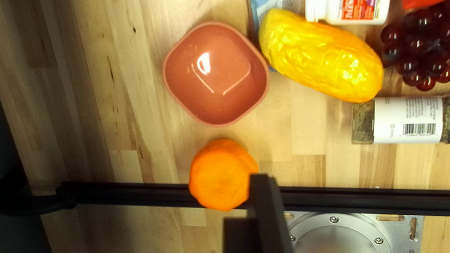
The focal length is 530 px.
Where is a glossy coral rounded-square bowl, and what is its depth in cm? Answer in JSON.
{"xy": [214, 64], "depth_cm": 51.3}
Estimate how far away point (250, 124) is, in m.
0.554
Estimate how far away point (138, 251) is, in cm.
69.0
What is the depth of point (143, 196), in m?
0.620
